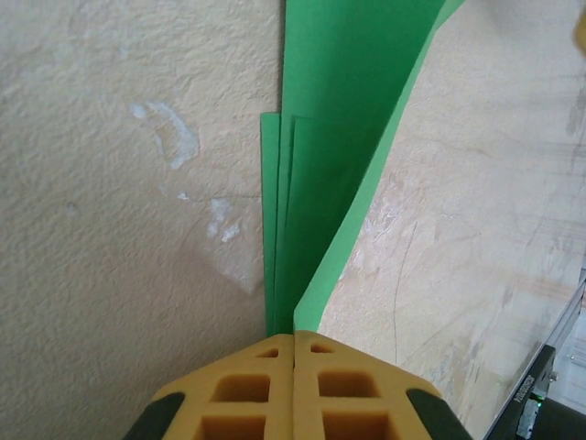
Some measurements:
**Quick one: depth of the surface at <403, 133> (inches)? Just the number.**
5.0

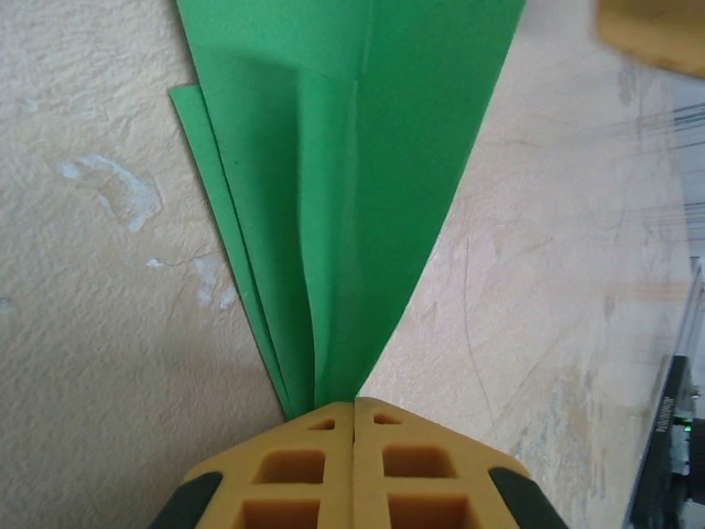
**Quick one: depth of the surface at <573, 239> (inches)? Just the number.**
8.6

